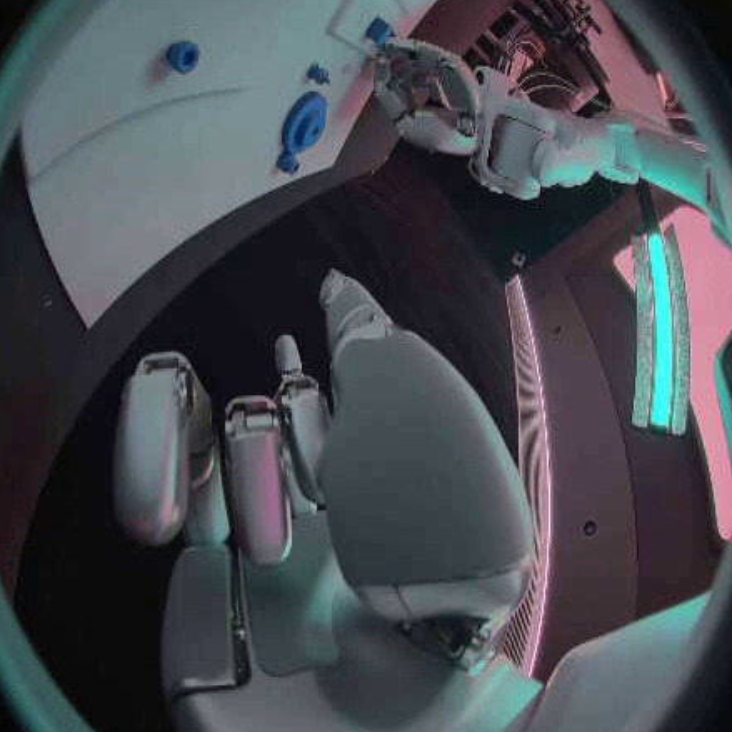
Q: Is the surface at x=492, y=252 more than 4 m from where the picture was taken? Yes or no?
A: no
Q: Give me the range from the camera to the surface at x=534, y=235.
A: approx. 1.947 m
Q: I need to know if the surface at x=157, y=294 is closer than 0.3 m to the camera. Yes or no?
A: yes
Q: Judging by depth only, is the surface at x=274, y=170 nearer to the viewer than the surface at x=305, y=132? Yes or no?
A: no
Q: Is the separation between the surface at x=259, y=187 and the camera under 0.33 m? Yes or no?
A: yes
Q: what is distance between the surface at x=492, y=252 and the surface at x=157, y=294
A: approx. 2.852 m
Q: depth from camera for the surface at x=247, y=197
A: approx. 0.204 m
